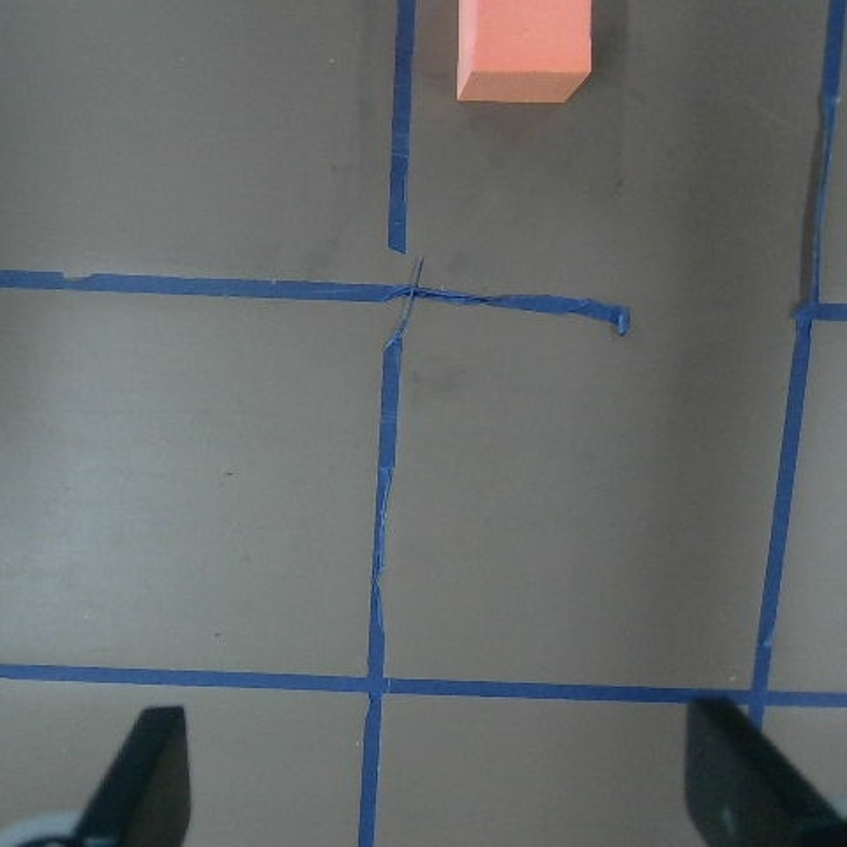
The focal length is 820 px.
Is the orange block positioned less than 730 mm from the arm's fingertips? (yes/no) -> yes
